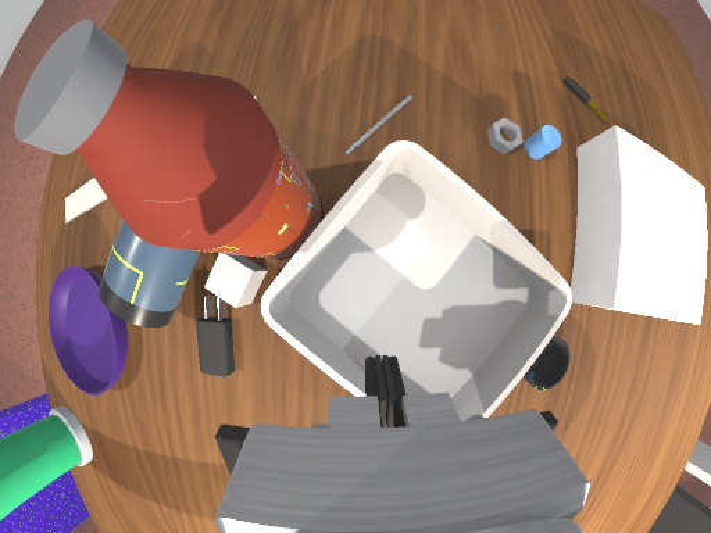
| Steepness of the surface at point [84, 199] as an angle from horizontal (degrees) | 0 |
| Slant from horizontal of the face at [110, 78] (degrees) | 90 |
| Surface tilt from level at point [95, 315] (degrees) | 0 |
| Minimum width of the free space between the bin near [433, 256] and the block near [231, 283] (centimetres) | 2.1 |
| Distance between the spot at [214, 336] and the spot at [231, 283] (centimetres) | 4.8 |
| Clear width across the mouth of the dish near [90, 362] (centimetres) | 13.3 |
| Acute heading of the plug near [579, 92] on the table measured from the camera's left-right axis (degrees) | 41 |
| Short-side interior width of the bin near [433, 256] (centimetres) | 13.2 |
